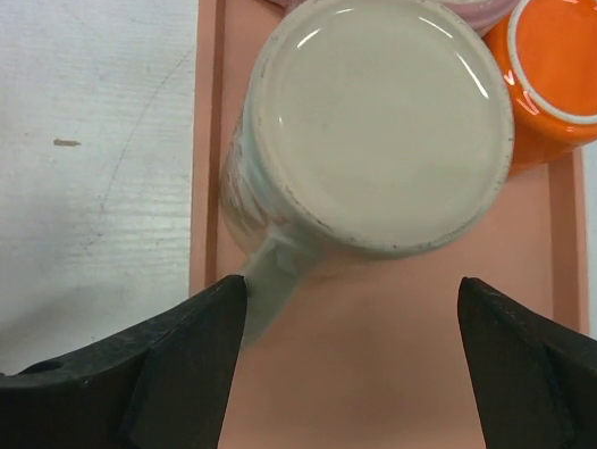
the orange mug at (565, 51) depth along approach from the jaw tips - 4.4 inches
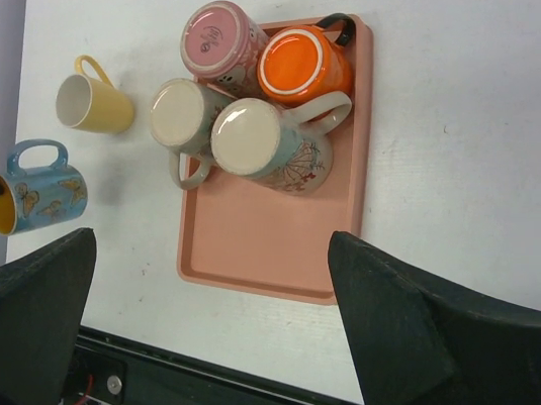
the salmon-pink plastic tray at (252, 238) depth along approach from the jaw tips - 8.0 inches
